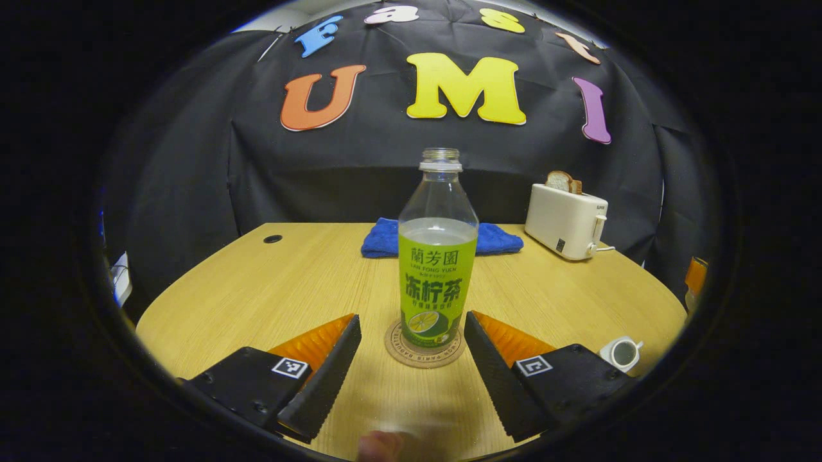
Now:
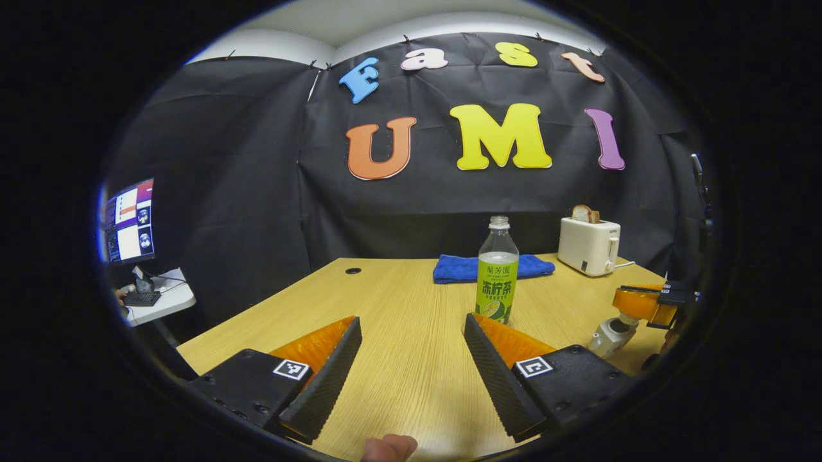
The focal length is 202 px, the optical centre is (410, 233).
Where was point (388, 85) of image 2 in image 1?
[345, 38]
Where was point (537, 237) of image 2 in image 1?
[500, 203]
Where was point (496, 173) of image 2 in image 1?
[454, 124]
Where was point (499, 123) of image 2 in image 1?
[466, 72]
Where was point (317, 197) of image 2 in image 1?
[247, 156]
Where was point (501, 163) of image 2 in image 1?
[462, 113]
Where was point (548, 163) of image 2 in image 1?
[521, 120]
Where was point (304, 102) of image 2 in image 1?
[253, 63]
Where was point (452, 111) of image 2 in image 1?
[409, 58]
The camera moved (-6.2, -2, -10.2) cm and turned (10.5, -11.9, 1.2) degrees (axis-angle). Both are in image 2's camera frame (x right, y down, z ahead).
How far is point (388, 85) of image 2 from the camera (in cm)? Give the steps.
Match in image 1: (345, 38)
Lens distortion: too large to triangulate
Depth by eye ≈ 55.7 cm
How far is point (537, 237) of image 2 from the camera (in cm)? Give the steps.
Match in image 1: (500, 203)
Lens distortion: too large to triangulate
Depth by eye ≈ 50.3 cm
